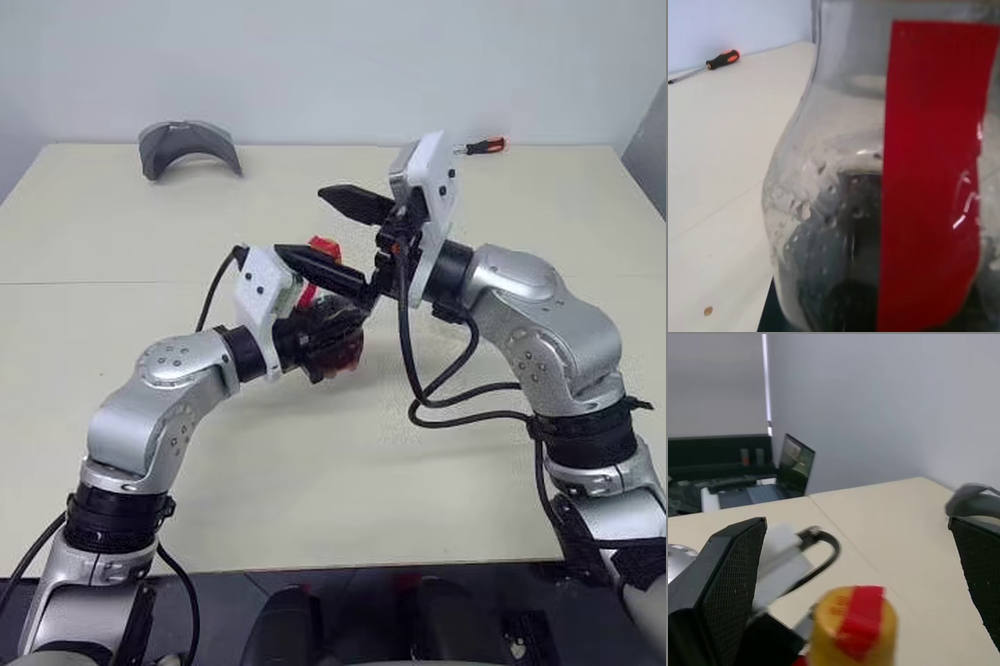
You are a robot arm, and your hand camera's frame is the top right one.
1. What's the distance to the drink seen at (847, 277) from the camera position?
approximately 7.2 cm
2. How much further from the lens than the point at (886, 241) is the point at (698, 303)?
approximately 11.9 cm
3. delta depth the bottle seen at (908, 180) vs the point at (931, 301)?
approximately 3.9 cm
